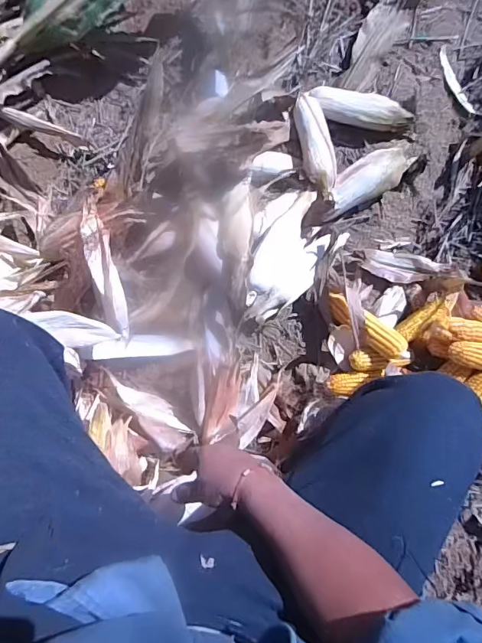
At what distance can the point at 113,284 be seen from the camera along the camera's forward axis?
1.977 ft

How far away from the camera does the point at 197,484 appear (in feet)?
1.557

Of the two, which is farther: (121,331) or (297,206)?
(297,206)

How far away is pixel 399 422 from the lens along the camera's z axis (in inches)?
17.28

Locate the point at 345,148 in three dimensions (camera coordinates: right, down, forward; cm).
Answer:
(22.0, -36.5, 90.6)

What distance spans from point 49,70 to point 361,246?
0.660 m

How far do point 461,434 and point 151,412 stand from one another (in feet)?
1.654

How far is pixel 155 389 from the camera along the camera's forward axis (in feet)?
2.700

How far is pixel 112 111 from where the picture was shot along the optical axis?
2.696 feet

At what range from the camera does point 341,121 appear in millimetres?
884

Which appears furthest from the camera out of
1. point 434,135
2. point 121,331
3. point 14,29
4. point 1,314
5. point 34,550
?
point 434,135

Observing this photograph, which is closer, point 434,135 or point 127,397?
point 127,397

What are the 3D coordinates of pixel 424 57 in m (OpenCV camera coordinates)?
(0.396, -0.572, 0.931)

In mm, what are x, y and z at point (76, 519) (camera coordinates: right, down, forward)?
(-136, 164, 356)

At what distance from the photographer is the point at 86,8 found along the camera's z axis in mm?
687

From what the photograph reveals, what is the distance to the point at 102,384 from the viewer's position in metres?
0.791

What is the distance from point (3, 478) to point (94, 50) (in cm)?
78.2

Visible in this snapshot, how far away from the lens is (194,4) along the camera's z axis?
0.851m

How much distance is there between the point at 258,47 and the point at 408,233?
1.616 feet

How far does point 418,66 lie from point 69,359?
3.055 ft

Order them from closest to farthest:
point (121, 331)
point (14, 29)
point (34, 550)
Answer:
1. point (34, 550)
2. point (121, 331)
3. point (14, 29)

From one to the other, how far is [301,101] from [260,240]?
308 millimetres

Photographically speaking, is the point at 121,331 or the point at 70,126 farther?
the point at 70,126
